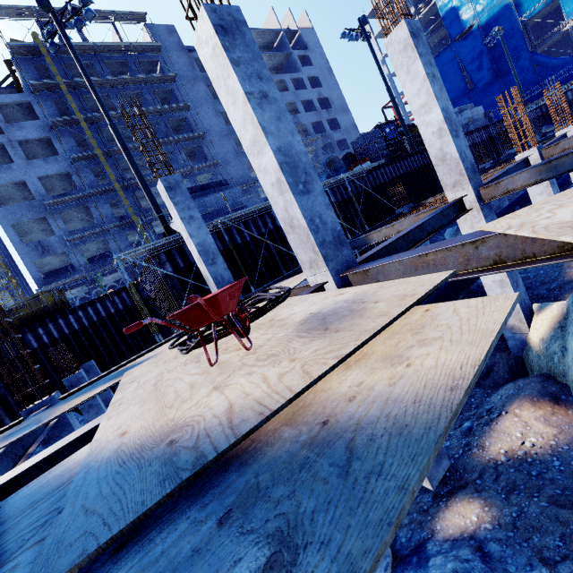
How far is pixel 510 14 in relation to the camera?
1590 inches

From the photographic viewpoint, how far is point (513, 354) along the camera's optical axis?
7766mm

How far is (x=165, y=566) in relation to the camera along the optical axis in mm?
810

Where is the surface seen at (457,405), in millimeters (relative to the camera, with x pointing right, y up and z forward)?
(519, -359, 867)

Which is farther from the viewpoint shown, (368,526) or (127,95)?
(127,95)

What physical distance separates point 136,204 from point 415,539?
3785cm

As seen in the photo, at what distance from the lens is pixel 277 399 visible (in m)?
1.30

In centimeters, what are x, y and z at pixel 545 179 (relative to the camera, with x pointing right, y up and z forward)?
(539, 223, 596)

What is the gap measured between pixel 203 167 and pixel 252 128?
1503 inches

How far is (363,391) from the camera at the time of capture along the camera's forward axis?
1.16 meters

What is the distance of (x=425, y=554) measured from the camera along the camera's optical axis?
161 inches

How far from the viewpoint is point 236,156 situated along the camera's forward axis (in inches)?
1642

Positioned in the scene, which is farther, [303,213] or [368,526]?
[303,213]

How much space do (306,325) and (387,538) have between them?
1642mm

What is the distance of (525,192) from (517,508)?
16186 millimetres

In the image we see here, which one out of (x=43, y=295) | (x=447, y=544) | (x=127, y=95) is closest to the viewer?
(x=447, y=544)

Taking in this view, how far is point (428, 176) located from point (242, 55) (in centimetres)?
2299

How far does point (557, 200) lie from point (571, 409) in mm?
5442

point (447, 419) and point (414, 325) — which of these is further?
point (414, 325)

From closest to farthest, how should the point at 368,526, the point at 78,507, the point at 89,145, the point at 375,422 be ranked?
the point at 368,526, the point at 375,422, the point at 78,507, the point at 89,145

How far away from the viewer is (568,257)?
227 cm

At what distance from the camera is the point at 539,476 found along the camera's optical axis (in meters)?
4.47

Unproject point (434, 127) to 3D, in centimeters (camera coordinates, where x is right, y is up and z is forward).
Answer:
(354, 379, 684)
